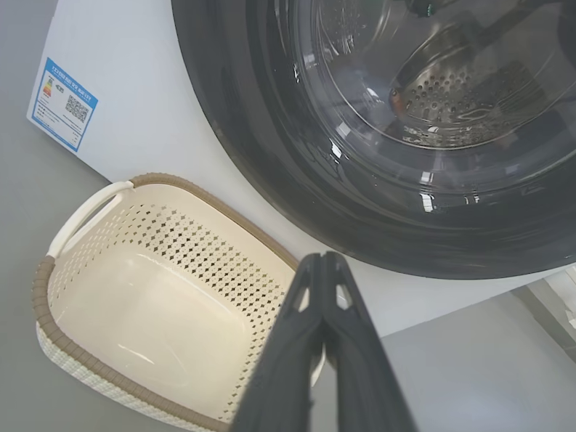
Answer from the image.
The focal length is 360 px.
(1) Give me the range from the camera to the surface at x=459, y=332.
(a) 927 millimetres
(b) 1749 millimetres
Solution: a
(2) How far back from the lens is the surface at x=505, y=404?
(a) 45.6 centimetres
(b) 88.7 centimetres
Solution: b
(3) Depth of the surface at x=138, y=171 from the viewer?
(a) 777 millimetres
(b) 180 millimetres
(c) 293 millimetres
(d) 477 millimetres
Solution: d
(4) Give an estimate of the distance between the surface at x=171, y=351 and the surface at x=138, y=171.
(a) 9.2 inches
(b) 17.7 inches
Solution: a
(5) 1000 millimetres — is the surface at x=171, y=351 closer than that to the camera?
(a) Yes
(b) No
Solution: a
